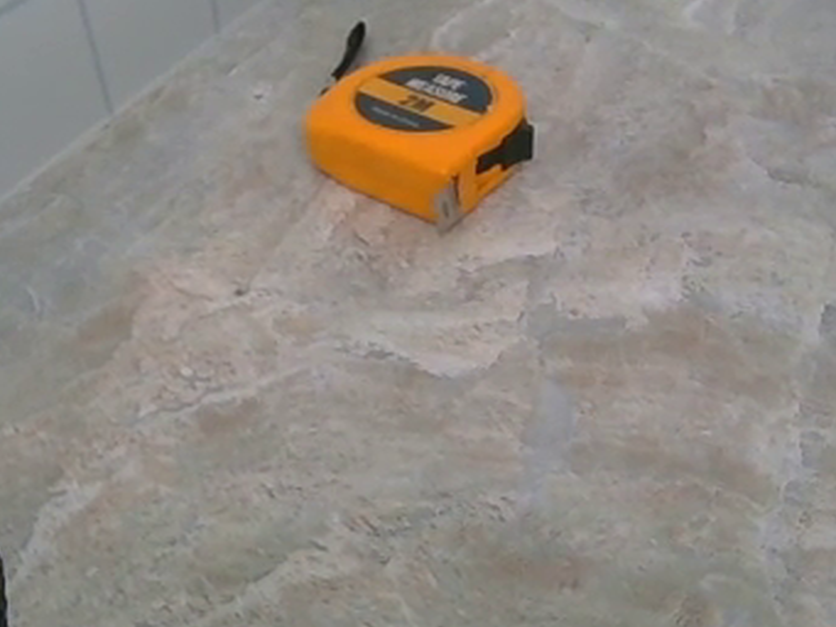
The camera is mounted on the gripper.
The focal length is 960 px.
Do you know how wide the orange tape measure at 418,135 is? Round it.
6 cm.
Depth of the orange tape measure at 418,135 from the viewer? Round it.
27 cm.
